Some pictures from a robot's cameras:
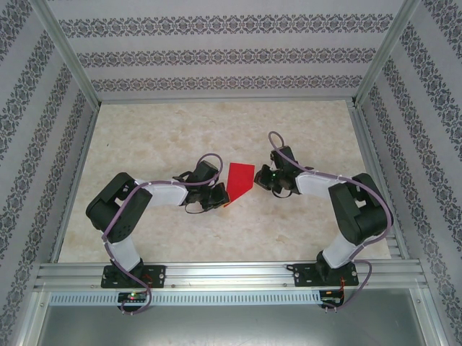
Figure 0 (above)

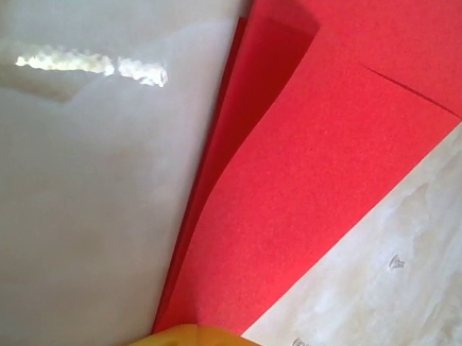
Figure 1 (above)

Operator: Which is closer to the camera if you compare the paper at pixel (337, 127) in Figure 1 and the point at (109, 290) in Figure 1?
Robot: point at (109, 290) in Figure 1
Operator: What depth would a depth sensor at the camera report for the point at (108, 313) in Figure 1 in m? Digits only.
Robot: 0.074
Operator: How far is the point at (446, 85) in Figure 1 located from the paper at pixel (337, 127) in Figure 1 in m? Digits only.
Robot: 0.055
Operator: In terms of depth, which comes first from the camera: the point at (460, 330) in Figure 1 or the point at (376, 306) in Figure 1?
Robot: point at (376, 306) in Figure 1
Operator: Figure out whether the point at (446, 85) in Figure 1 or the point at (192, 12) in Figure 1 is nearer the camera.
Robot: point at (192, 12) in Figure 1
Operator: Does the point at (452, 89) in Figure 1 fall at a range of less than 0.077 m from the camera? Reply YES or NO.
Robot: NO
